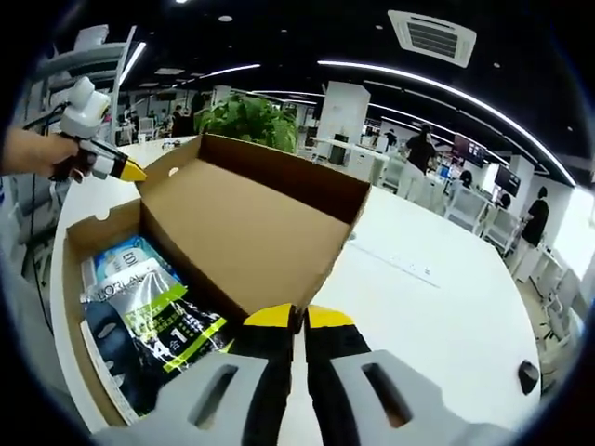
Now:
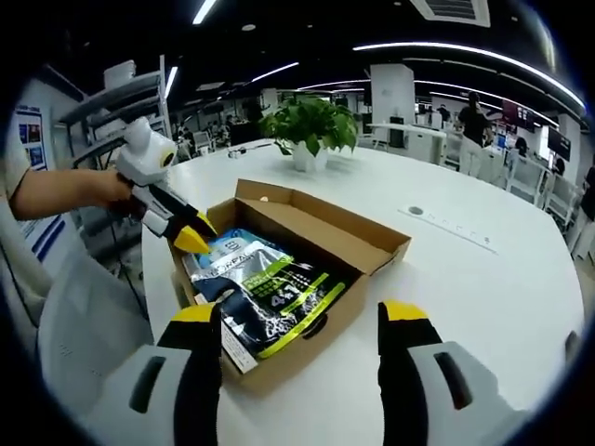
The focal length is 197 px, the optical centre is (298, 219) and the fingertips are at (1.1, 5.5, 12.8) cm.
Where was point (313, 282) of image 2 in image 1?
[206, 330]
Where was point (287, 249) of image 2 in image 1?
[181, 276]
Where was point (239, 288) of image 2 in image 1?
[121, 323]
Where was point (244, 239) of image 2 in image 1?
[144, 251]
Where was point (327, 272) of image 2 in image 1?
[224, 318]
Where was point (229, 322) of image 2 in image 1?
[109, 369]
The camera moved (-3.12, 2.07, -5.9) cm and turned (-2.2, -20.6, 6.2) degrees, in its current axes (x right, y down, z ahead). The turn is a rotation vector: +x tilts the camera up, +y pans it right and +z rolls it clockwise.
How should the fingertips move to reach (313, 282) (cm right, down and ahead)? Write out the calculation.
Match in image 1: (206, 330)
Lens distortion: too large to triangulate
Estimated depth ≈ 20.7 cm
Right of the camera ≈ 1.7 cm
Down from the camera ≈ 7.0 cm
From the fingertips = (right, down, depth) − fingertips = (1.7, 7.0, 20.7) − (1.1, 5.5, 12.8) = (0.6, 1.5, 7.9) cm
Between the fingers? no
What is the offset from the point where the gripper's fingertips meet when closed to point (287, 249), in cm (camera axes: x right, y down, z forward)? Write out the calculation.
Match in image 1: (181, 276)
Lens distortion: too large to triangulate
Estimated depth ≈ 27.0 cm
Right of the camera = (x − centre x) × depth / focal length = (287 − 298) × 27.0 / 197 = -1.5 cm
Down from the camera = (y − centre y) × depth / focal length = (249 − 219) × 27.0 / 197 = 4.1 cm
From the fingertips = (right, down, depth) − fingertips = (-1.5, 4.1, 27.0) − (1.1, 5.5, 12.8) = (-2.6, -1.4, 14.2) cm
Between the fingers? no
